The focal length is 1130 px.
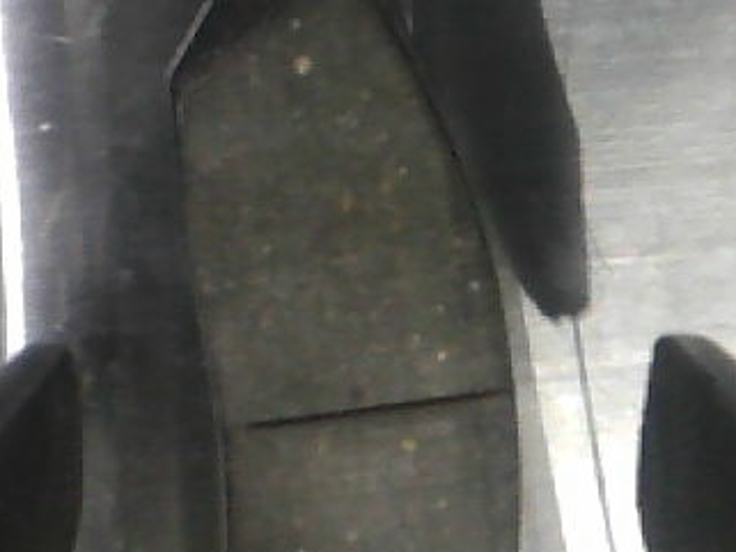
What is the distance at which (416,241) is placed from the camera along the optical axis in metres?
0.131

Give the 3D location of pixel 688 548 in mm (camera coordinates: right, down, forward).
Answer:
(30, 25, 111)

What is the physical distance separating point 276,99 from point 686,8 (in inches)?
2.14

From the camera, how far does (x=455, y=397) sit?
0.444 ft

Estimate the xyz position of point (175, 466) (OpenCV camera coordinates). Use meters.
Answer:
(-0.025, 0.024, 0.150)

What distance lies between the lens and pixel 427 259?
0.433 feet

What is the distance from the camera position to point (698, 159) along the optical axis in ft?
0.479

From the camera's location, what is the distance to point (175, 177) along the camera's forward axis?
140 millimetres

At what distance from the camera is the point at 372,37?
0.424 feet

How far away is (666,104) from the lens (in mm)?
144

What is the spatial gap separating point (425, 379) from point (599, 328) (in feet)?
0.097

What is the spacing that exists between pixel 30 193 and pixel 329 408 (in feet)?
0.148

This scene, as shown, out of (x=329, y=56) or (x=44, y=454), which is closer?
(x=44, y=454)

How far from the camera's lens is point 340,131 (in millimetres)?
128

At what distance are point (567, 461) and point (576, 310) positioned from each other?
0.021m

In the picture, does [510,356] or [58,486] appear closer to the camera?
[58,486]

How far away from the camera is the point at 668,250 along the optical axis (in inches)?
5.86

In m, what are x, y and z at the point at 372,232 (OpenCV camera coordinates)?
(0.000, -0.005, 0.131)

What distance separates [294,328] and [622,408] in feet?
0.157

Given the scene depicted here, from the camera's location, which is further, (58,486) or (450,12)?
(450,12)

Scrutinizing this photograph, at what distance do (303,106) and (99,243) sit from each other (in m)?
0.033
